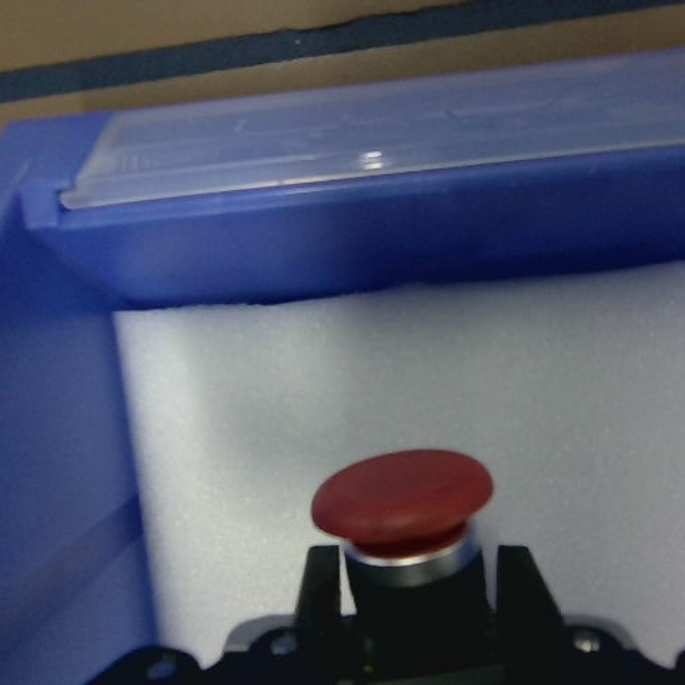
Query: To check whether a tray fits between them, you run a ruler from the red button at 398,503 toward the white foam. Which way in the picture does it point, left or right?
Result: right
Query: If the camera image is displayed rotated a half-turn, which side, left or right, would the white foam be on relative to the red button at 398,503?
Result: left
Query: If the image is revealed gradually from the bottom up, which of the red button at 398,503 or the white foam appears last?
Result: the white foam
